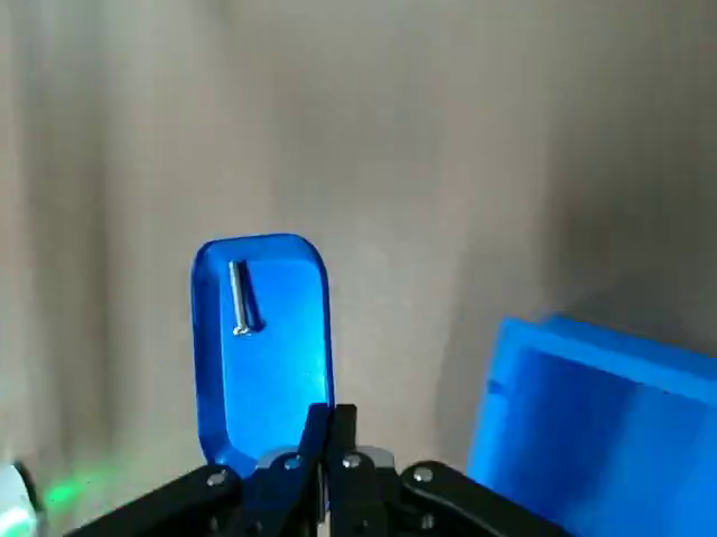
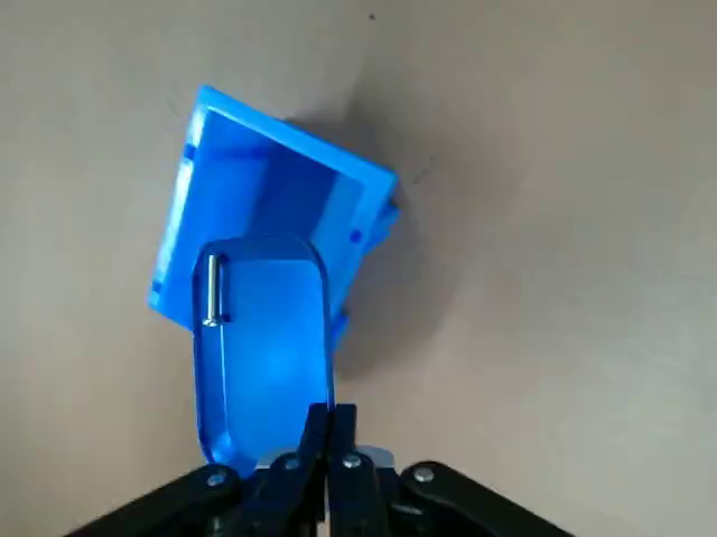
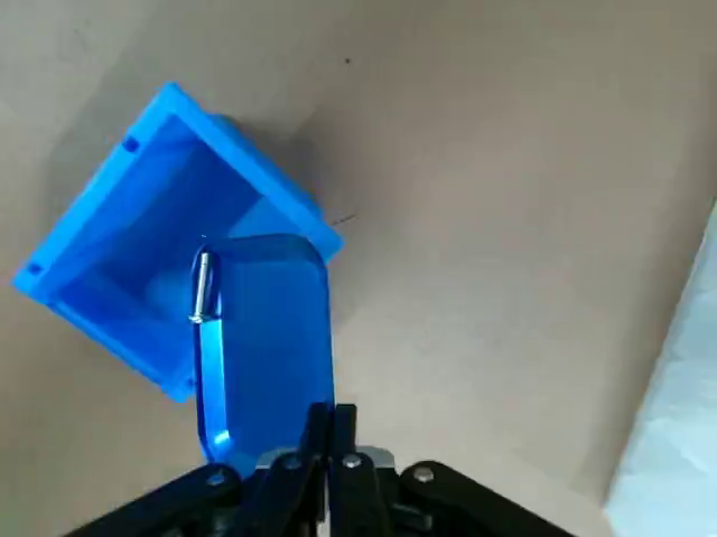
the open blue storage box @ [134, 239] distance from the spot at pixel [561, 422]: 35.7 centimeters.
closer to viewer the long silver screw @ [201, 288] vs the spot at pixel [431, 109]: The long silver screw @ [201, 288].
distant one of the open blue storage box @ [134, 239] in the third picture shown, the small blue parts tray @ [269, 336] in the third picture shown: The open blue storage box.
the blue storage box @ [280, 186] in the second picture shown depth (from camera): 30.3 centimeters.
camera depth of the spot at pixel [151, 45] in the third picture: 26.2 centimeters.
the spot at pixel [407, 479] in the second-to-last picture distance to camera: 10.5 centimeters.
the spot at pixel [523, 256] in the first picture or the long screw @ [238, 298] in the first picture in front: The long screw @ [238, 298] in the first picture.
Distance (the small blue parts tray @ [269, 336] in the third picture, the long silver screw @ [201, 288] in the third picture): 3.2 centimeters.
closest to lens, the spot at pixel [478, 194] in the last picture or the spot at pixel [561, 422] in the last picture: The spot at pixel [478, 194] in the last picture.
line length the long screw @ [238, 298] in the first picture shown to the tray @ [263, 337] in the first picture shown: 1.8 centimeters.
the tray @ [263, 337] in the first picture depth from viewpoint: 17.1 centimeters.
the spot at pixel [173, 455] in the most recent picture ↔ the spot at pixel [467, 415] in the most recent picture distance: 25.2 centimeters.
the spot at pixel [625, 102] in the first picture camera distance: 23.2 centimeters.
